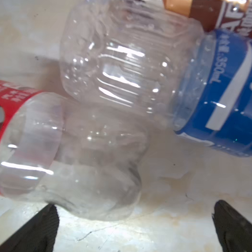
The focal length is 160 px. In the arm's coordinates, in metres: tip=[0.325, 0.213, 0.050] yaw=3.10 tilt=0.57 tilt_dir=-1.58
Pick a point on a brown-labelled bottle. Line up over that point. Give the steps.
Brown-labelled bottle: at (248, 11)
Going straight down, the gripper lands at: (134, 189)
Error right in the picture ≈ 0.065 m
Error up in the picture ≈ 0.104 m
Picture right, in the arm's axes = (cos(yaw), sin(yaw)) = (cos(3.10), sin(3.10)) = (-0.999, 0.042)
Picture up, in the arm's axes = (-sin(yaw), cos(yaw)) = (-0.042, -0.999)
Move = error right * picture right + error up * picture up = 0.065 * (-0.999, 0.042) + 0.104 * (-0.042, -0.999) = (-0.069, -0.101) m
Target = tip + move = (0.325, 0.213) + (-0.069, -0.101) = (0.256, 0.112) m
Distance to move = sqrt((-0.069)^2 + (-0.101)^2) = 0.122 m
Lined up to begin with (within 0.02 m)? 0.122 >= 0.02, so no
